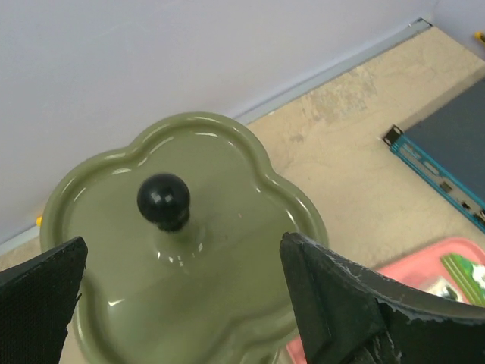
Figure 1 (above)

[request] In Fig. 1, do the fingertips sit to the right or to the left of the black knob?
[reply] Right.
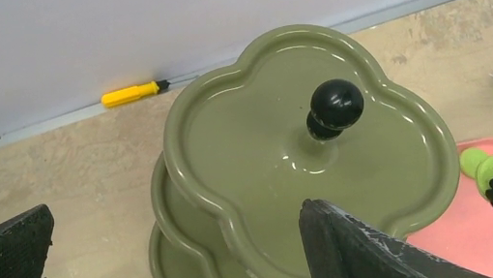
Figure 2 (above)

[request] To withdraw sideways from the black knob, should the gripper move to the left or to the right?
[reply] Left.
